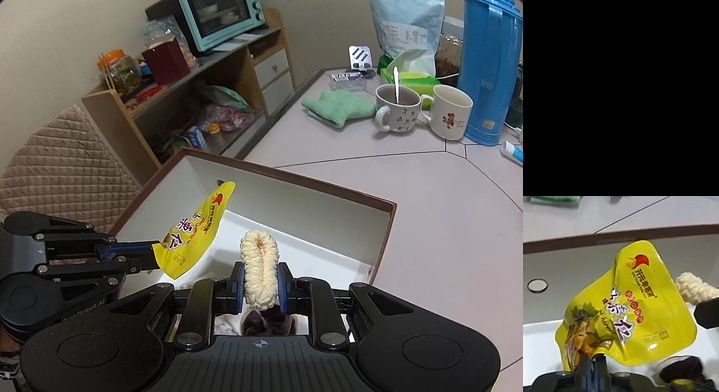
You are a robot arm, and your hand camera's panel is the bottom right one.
1. Please tell me the depth of the yellow sachet at (625, 310) as seen from the camera. Measure in millimeters.
162
2. depth from camera for point (716, 352)
Measure in millimeters.
296
3. Distance of point (548, 262) from the lens (millimeters)?
236
4. what is distance between the yellow sachet at (625, 310) and point (645, 236)
Measure in millimeters.
104
5. Depth estimate for point (634, 227), please. Measure in millimeters.
436
